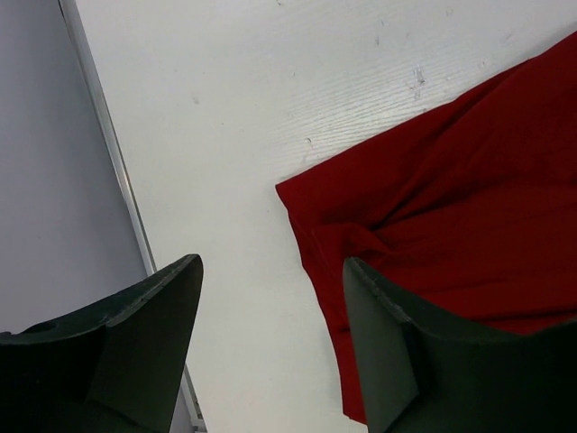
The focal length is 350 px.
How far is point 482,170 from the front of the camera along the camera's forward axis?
0.26 metres

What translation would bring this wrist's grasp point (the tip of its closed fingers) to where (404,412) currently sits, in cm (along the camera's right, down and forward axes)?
(3.3, 2.6, -7.0)

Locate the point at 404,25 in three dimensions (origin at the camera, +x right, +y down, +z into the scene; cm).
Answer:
(8.8, -14.4, 25.6)

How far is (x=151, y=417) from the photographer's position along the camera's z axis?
96 mm

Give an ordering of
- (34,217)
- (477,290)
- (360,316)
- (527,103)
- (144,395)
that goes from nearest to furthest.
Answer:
(144,395)
(360,316)
(527,103)
(477,290)
(34,217)

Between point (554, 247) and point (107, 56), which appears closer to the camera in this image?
point (554, 247)

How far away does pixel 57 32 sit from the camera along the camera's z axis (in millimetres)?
384

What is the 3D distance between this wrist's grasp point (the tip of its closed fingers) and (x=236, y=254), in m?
0.20

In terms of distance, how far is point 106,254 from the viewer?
0.39m

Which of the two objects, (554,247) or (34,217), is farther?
(34,217)

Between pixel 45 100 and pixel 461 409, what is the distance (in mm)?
438

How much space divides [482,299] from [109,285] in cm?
36.8

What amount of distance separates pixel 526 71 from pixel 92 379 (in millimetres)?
287

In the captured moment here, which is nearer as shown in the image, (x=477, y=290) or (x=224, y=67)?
(x=477, y=290)

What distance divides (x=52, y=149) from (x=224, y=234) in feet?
0.66

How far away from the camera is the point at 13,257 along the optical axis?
0.31 metres

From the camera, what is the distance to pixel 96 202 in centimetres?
39.1

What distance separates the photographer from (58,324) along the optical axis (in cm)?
7.7

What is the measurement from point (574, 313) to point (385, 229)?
5.94 inches

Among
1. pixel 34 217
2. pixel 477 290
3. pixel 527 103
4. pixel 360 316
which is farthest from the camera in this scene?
pixel 34 217

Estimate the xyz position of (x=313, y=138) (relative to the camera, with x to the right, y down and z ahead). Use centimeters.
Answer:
(2.4, -7.0, 29.5)

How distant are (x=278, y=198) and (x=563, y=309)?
238 millimetres

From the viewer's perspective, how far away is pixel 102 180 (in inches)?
15.76

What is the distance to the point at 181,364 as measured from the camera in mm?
125

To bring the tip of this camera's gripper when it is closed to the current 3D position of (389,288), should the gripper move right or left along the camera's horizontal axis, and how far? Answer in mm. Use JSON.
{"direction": "right", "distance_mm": 37}

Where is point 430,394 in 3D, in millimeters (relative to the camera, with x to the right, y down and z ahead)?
(28, 33, 66)

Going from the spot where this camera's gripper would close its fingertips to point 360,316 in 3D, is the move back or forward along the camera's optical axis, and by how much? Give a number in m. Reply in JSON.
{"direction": "back", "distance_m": 0.031}
